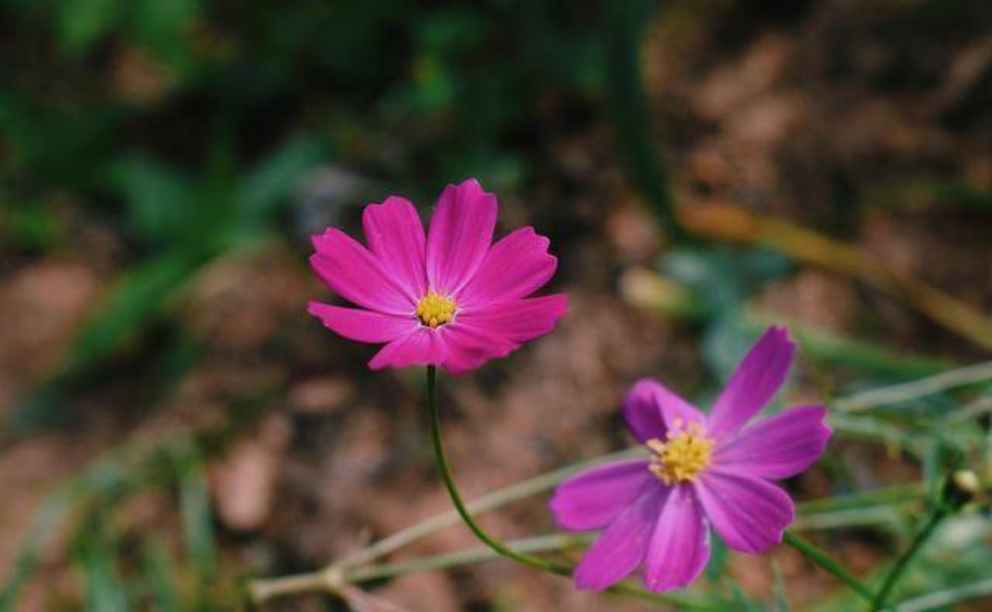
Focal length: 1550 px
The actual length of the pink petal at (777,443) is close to 0.03 metres.
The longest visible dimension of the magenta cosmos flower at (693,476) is 0.07 metres.
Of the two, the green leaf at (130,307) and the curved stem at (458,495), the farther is the green leaf.
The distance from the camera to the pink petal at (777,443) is 0.34 metres.
